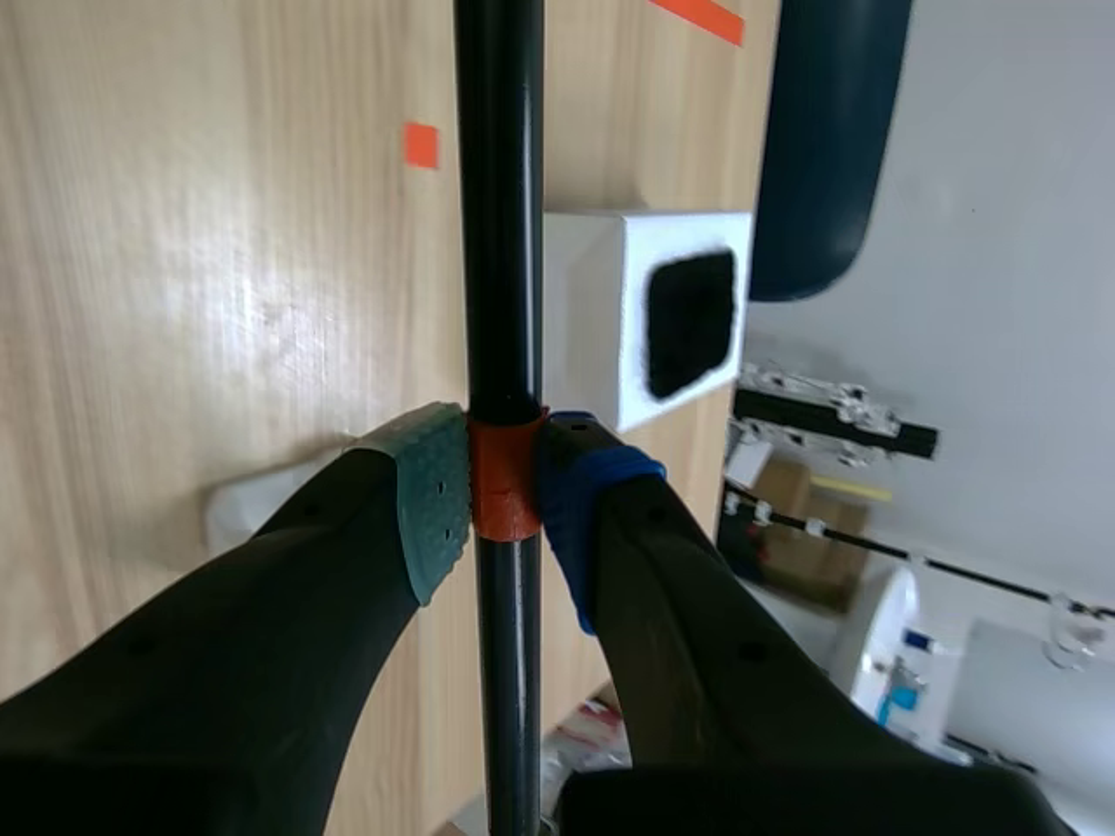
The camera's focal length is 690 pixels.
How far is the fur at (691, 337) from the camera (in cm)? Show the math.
Actual size: about 7.8 cm
Edge pixels: (691, 256), (691, 384)
Size in the image = 384 - 256 = 128 px
Depth = focal length * actual size / size in the image = 690 * 7.8 / 128 = 42.0 cm
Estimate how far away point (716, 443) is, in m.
0.669
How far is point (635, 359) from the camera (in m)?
0.361
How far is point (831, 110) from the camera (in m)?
0.610
